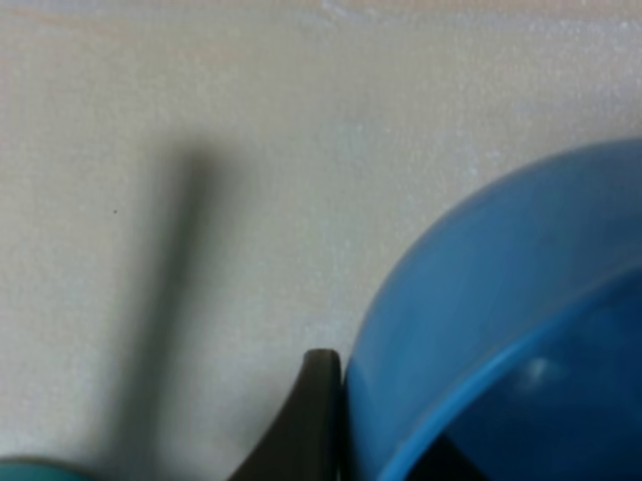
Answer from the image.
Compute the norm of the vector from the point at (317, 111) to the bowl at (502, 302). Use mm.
109 millimeters
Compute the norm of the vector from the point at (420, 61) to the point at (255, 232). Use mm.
65 millimeters
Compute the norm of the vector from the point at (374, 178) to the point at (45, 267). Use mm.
96 millimeters
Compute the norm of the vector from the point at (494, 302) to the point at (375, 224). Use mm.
100 millimeters
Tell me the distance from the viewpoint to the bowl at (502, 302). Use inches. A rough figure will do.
3 inches
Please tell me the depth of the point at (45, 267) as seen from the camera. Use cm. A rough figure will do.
17 centimeters
